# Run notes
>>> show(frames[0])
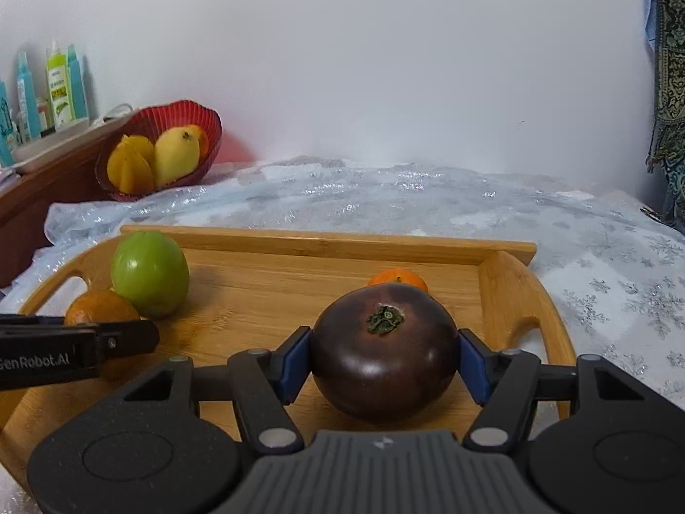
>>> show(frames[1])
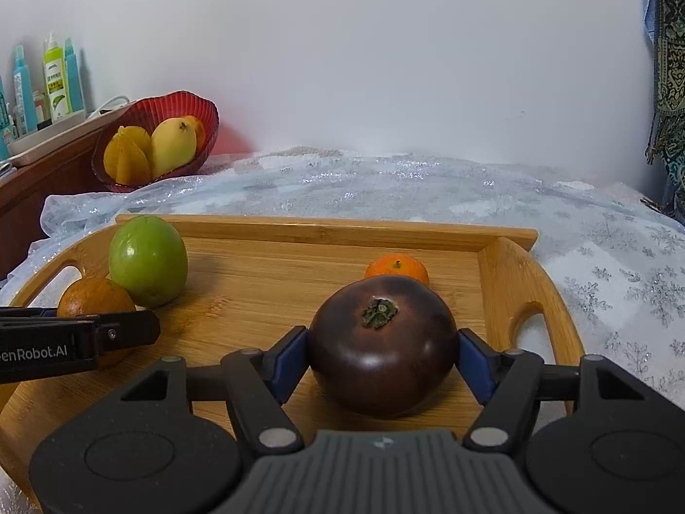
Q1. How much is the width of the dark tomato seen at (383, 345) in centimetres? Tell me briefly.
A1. roughly 5.7 cm

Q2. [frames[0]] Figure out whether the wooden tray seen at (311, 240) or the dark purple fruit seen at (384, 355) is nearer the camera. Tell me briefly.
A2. The dark purple fruit, by the look of it.

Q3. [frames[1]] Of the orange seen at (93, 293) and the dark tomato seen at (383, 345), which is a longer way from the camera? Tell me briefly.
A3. The orange is the more distant one.

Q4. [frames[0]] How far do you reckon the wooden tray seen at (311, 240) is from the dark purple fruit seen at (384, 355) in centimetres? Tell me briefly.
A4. Best guess: 17.0 cm.

